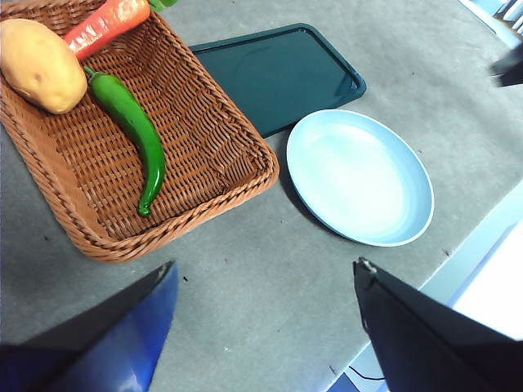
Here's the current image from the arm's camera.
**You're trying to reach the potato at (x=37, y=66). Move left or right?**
Left, judging by the image.

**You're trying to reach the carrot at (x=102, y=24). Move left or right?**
Left, judging by the image.

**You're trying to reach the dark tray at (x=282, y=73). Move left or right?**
Right, judging by the image.

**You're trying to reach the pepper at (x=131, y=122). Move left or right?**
Left, judging by the image.

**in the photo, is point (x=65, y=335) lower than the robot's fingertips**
Yes.

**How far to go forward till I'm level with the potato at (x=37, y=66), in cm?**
I'd say 23 centimeters.

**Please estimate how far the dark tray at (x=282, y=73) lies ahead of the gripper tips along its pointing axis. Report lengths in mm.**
443 millimeters.

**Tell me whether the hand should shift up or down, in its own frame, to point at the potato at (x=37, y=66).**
In the gripper's frame, the vertical direction toward the potato at (x=37, y=66) is up.

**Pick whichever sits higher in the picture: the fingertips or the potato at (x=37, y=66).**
In the picture, the potato at (x=37, y=66) appears higher than the fingertips.

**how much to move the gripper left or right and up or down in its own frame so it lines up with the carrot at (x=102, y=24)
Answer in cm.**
It's 17 centimeters to the left and 10 centimeters up.

